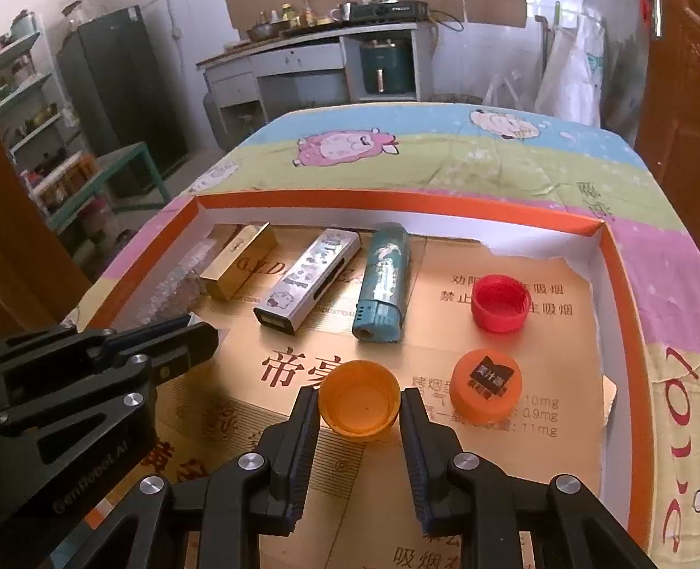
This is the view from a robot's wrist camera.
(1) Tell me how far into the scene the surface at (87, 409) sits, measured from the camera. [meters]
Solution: about 0.081 metres
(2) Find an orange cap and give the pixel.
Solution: (360, 397)
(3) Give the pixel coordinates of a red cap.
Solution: (501, 303)
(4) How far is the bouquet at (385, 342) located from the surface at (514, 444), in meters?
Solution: no bouquet visible
